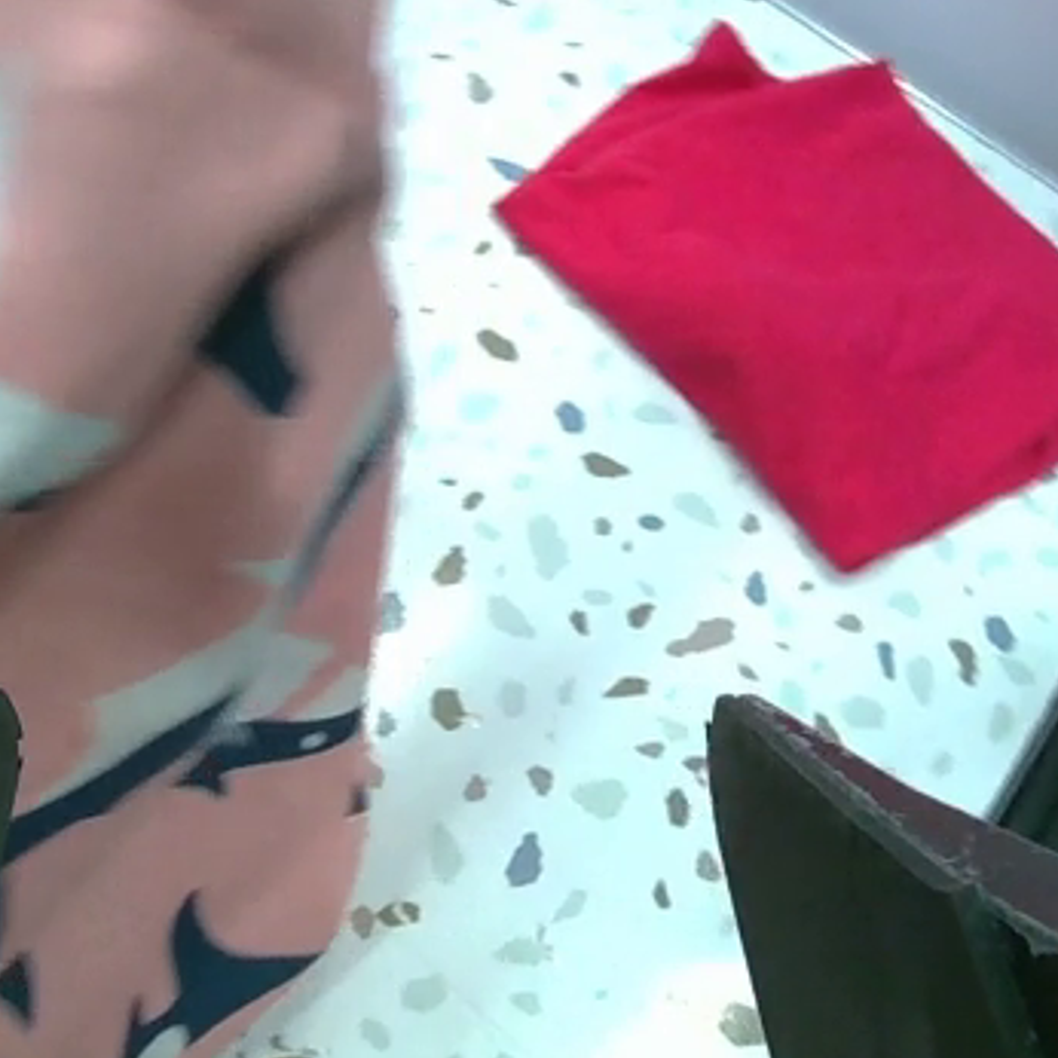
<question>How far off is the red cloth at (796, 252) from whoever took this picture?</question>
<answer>Approximately 21.3 in.</answer>
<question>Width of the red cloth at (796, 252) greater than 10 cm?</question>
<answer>Yep.</answer>
